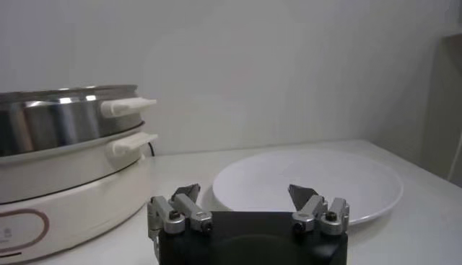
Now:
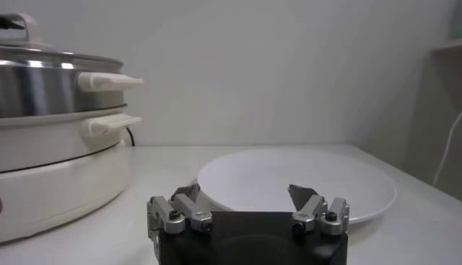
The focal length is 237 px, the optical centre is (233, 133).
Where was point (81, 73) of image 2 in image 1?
[102, 103]
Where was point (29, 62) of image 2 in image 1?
[60, 99]
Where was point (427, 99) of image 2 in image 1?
[441, 88]
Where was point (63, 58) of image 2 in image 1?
[87, 92]
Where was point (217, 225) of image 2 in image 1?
on the gripper
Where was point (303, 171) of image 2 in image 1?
[314, 171]
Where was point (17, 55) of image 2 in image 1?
[50, 95]
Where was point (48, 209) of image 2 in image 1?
[85, 224]
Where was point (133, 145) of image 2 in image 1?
[153, 155]
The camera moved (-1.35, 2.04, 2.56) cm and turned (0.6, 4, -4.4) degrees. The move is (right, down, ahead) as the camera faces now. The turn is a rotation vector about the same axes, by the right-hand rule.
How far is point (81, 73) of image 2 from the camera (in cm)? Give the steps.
In image 1: (102, 103)
Lens distortion: small
Without the rotation = (102, 103) rotated by (-0.6, -4, 4.4) degrees = (82, 93)
Parallax in y = 93 - 73 = 20 px
Pixels from centre = 93 - 133 = -40 px
Depth = (focal length * move down - pixels from centre * move ahead) / parallax = (237 * 2.04 - (-40) * 2.56) / 20 = (483.48 - (-102.4)) / 20 = 585.88 / 20 = 29.3 cm
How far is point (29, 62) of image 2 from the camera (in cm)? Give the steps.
In image 1: (60, 99)
Lens distortion: small
Without the rotation = (60, 99) rotated by (-0.6, -4, 4.4) degrees = (37, 85)
Parallax in y = 85 - 62 = 23 px
Pixels from centre = 85 - 133 = -48 px
Depth = (focal length * move down - pixels from centre * move ahead) / parallax = (237 * 2.04 - (-48) * 2.56) / 23 = (483.48 - (-122.88)) / 23 = 606.36 / 23 = 26.4 cm
